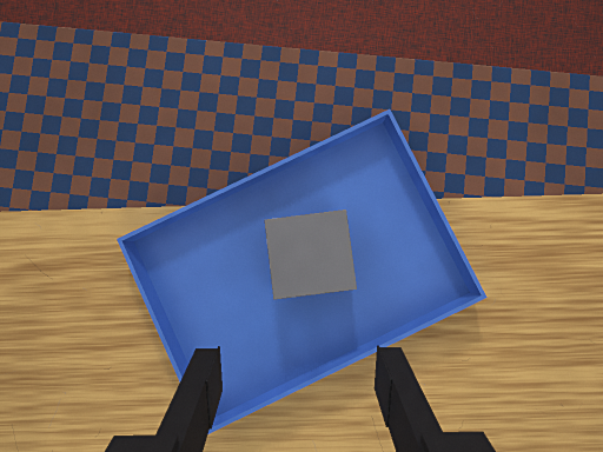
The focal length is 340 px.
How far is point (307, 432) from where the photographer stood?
266 millimetres

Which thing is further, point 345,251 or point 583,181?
point 583,181

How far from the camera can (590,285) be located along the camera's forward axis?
10.66 inches

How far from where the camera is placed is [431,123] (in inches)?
11.09

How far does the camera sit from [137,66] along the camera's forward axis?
288 millimetres

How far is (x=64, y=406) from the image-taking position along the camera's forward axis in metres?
0.27

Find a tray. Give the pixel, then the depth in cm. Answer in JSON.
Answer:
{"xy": [306, 337], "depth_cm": 26.8}

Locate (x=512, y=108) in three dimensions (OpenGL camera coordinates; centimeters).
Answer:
(17.4, 9.6, -28.2)

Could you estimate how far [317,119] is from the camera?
0.929 feet

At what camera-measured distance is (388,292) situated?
0.27m

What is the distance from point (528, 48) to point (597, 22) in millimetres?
260

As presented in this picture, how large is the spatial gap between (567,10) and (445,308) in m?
1.49

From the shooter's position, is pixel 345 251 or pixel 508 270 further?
pixel 508 270

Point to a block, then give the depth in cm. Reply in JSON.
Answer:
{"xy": [310, 254], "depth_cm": 23.8}

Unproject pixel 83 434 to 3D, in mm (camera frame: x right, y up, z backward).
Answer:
(-171, -163, -268)

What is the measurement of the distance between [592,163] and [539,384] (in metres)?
0.18

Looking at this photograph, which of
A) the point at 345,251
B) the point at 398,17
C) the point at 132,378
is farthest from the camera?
the point at 398,17

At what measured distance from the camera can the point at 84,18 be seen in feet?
3.99

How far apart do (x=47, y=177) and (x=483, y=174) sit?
357mm
